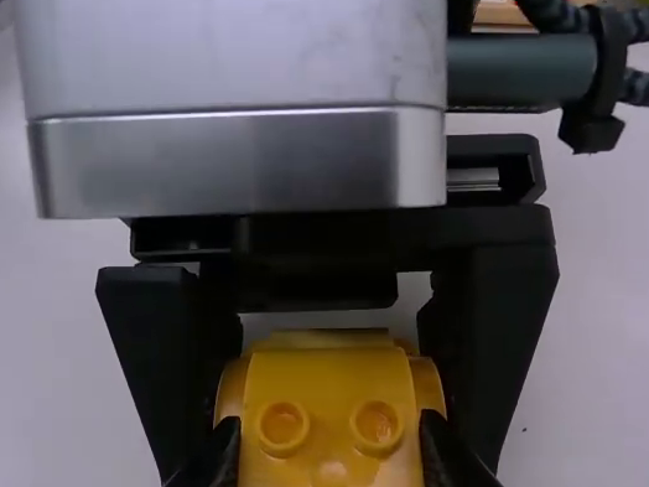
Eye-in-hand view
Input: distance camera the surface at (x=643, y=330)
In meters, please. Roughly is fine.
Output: 0.16
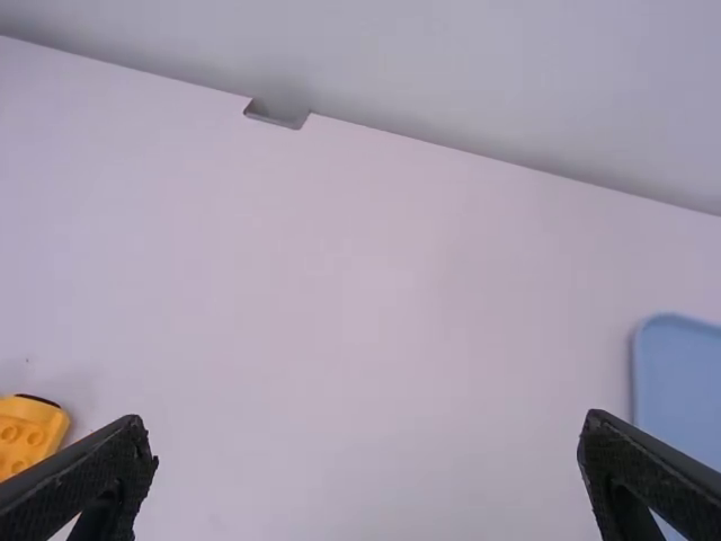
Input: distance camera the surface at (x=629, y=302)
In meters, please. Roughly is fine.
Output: 0.36
